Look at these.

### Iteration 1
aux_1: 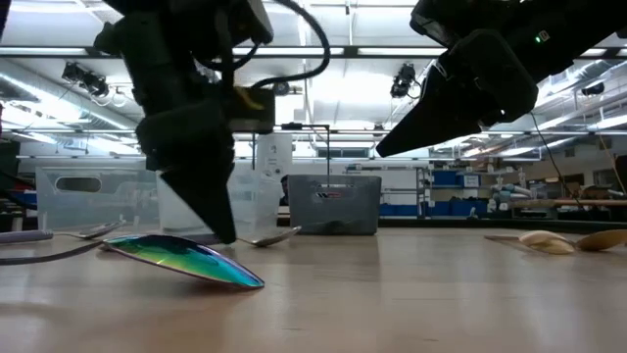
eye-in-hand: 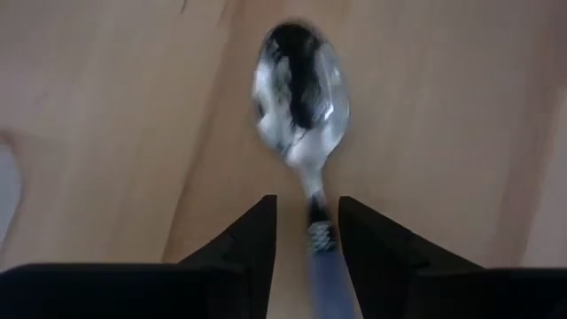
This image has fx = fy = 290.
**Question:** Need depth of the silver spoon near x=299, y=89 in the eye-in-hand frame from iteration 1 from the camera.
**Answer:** 10.1cm


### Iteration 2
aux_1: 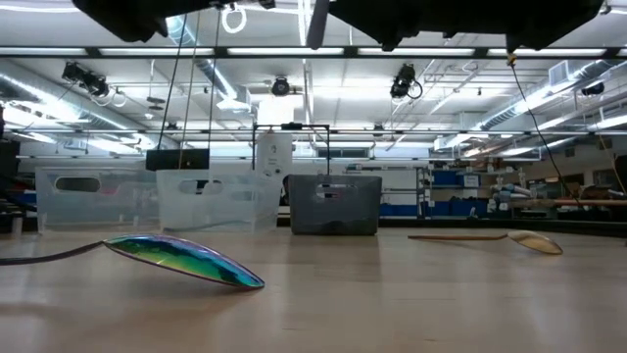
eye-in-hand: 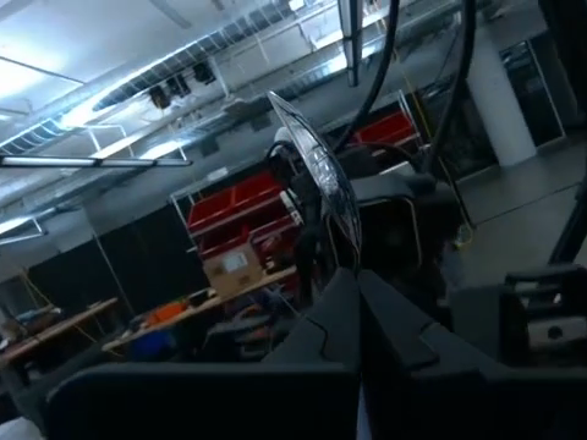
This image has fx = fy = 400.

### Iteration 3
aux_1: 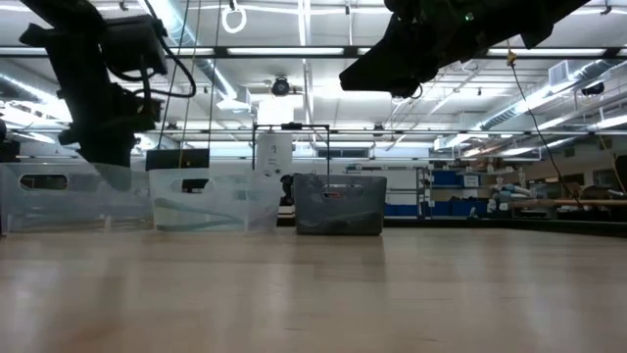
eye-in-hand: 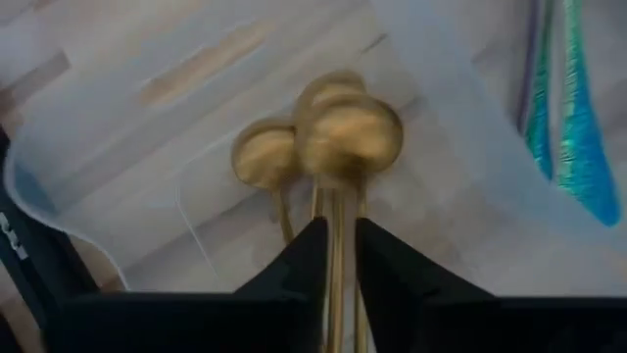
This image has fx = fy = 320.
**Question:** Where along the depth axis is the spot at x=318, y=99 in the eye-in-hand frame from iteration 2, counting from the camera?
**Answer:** 485.8cm

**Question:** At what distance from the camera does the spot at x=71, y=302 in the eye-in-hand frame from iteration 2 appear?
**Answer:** 435.4cm

